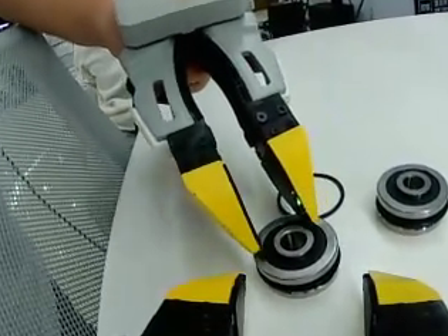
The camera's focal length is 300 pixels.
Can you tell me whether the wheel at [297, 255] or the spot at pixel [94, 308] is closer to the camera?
That would be the wheel at [297, 255].
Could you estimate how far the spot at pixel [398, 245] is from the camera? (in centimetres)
It's about 14 cm away.
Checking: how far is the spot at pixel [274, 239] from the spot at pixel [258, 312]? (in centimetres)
Roughly 4 cm in a straight line.
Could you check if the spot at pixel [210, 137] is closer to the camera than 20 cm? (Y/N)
Y
